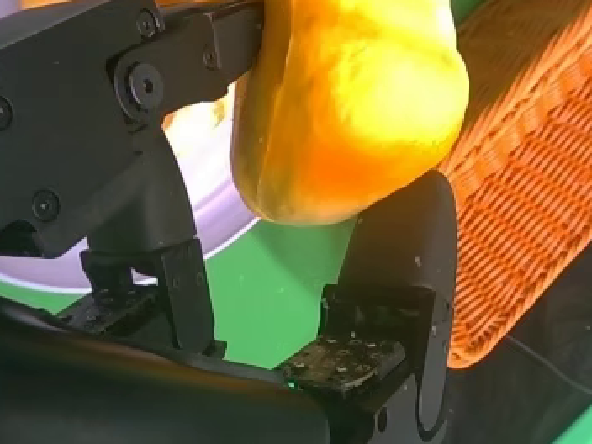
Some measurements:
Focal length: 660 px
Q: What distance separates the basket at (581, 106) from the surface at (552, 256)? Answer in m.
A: 0.13m
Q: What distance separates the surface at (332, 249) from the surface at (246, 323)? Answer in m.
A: 0.07m
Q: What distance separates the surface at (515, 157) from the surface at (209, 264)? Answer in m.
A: 0.25m
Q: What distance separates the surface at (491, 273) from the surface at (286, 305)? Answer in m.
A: 0.15m
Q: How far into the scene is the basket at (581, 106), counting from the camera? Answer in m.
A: 0.49m
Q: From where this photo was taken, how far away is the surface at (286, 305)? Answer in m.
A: 0.41m
